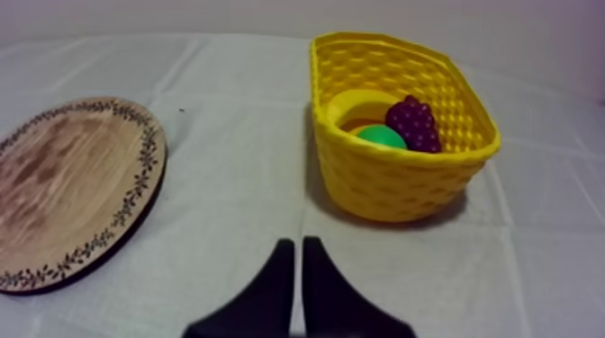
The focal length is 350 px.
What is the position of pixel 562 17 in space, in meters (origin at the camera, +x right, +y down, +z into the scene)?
(0.501, -0.308, 0.522)

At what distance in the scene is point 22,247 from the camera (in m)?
0.26

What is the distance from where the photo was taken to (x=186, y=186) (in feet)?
1.14

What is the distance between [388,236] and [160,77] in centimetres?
40.4

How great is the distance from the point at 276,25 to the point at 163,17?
0.745ft

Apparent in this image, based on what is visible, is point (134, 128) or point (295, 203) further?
point (134, 128)

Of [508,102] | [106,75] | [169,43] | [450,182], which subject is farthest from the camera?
[169,43]

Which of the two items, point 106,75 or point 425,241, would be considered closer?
point 425,241

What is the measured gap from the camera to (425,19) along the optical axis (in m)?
0.57

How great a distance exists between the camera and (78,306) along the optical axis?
0.24 metres

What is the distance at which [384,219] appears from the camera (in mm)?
322

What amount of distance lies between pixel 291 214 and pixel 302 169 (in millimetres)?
61

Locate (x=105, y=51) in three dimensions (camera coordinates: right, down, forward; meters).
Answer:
(-0.389, -0.224, 0.548)

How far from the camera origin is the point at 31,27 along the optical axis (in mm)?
581

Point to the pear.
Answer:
(383,136)

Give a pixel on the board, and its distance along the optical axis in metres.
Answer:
(71, 180), 0.333 metres

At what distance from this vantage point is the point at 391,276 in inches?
11.63

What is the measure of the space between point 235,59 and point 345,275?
397 millimetres

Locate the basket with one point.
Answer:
[397,184]

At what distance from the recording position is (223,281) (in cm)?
27.7
